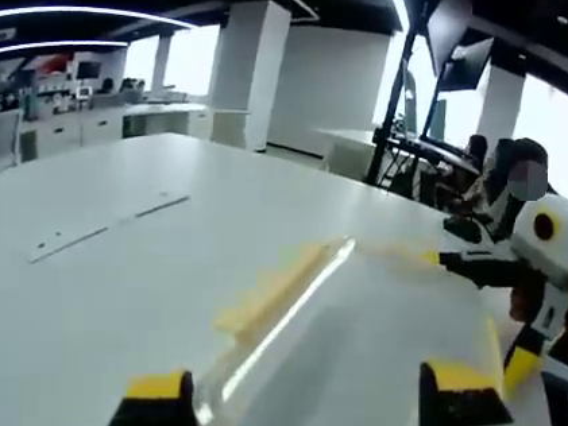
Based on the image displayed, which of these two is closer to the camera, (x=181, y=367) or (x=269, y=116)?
(x=181, y=367)

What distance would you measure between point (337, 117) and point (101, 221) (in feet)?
14.92

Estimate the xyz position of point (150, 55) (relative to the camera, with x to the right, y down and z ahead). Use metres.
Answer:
(-3.072, -3.644, 5.263)

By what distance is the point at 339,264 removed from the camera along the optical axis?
0.35m

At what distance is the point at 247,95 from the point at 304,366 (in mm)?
4077

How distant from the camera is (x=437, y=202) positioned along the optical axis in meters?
2.05

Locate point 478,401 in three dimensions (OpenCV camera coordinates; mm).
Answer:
(59, 56, 57)

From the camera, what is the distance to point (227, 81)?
3.91 m

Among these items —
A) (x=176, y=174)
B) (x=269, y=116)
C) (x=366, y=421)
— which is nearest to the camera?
(x=366, y=421)

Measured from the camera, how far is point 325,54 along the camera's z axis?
4.26 m

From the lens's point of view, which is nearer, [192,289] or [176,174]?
[192,289]

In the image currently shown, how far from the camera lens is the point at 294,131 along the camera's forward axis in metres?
4.84

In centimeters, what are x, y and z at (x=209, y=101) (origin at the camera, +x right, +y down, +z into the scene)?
(-122.3, -183.4, 431.1)

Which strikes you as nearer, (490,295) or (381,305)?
(381,305)

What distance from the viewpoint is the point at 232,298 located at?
10.29 inches

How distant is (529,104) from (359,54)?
290.3 centimetres

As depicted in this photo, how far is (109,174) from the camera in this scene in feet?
1.79

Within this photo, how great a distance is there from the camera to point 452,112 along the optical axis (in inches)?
146.86

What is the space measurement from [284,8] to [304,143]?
2.38m

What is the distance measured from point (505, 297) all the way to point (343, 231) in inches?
11.39

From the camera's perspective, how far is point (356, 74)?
413.5 cm

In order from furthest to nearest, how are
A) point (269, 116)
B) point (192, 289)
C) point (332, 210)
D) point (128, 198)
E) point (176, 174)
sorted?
point (269, 116) > point (176, 174) > point (332, 210) > point (128, 198) > point (192, 289)

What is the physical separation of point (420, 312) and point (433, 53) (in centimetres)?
81.7
